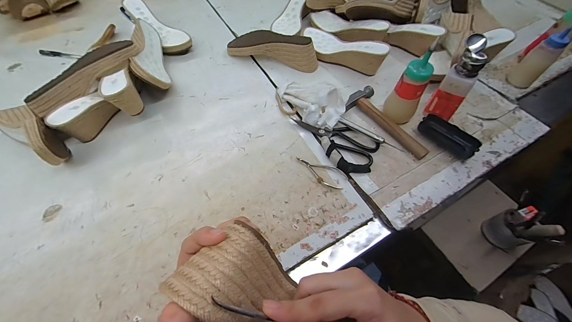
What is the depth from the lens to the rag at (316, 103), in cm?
53.7
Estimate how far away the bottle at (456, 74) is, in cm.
47.7
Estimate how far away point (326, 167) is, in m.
0.458
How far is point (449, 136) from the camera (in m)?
0.481
